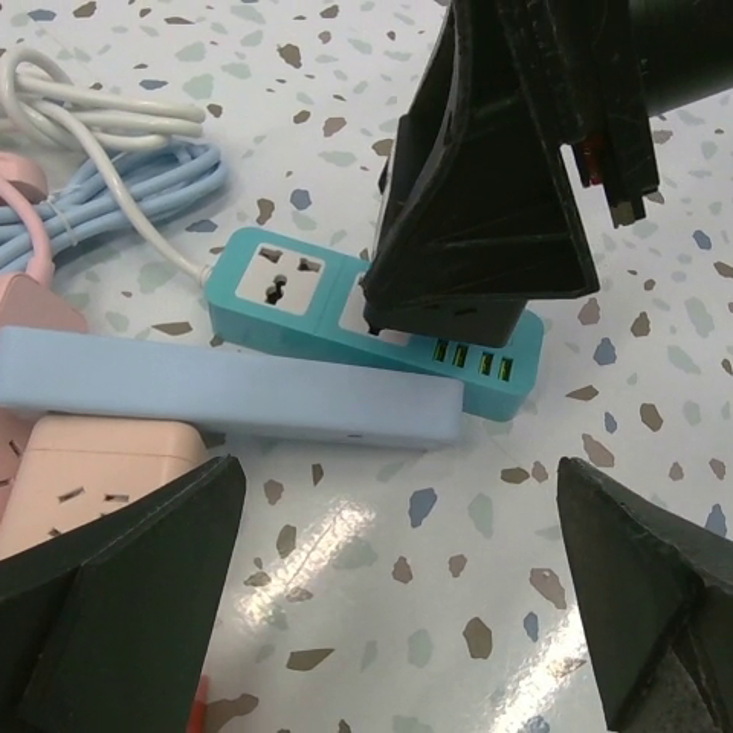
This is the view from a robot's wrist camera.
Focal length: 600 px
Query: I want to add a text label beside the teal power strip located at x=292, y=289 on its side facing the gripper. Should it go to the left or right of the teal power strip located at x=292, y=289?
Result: Right
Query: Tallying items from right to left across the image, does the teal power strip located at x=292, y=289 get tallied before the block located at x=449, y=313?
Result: No
